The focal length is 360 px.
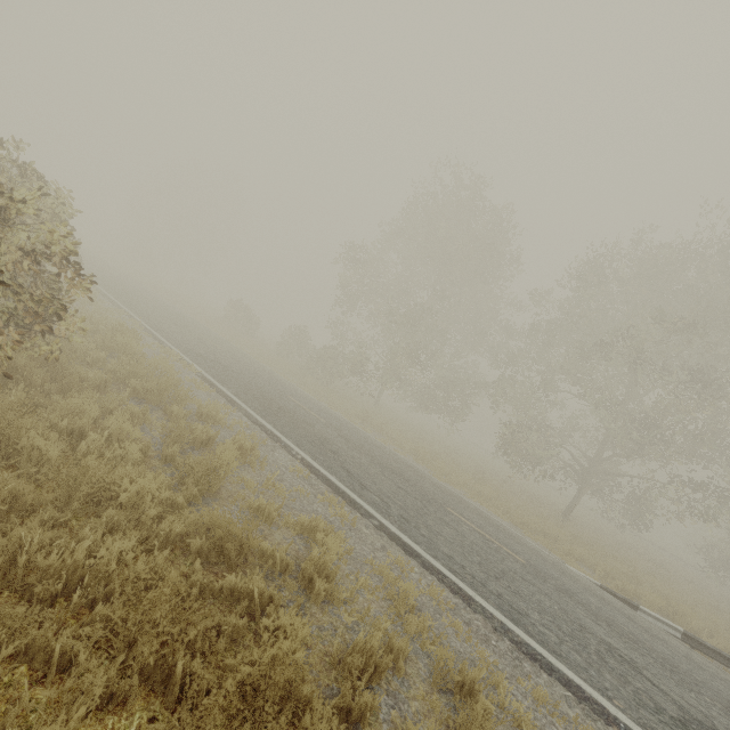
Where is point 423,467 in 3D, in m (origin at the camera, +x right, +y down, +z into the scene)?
(2.64, 4.58, 16.38)

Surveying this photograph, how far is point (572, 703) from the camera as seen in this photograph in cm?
486

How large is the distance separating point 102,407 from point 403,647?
20.1ft

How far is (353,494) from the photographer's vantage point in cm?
787

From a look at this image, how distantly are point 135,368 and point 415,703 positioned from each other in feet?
24.3

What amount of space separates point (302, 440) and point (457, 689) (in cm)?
656

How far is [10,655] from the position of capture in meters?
2.52

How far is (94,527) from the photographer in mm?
3662

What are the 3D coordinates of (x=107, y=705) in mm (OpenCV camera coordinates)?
(-1760, 2330, 2498)

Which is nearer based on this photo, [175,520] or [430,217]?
[175,520]

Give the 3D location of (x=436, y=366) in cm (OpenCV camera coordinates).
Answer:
(502, 12, 2572)

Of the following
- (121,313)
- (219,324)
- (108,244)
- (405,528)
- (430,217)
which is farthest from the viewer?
(108,244)

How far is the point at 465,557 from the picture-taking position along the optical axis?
7.49 meters

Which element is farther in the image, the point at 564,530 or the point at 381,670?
the point at 564,530

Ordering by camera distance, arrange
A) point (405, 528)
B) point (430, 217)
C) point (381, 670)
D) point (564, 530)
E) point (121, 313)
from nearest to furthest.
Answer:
point (381, 670) < point (405, 528) < point (121, 313) < point (564, 530) < point (430, 217)

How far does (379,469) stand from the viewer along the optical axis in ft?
34.8

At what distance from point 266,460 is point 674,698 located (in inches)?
318

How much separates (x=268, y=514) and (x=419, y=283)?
24950mm

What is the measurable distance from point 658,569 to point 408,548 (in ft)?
72.3

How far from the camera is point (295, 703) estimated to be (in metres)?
2.74

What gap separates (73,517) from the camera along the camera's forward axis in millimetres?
3936

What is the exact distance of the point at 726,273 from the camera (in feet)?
59.2

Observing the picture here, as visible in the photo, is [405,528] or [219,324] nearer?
[405,528]
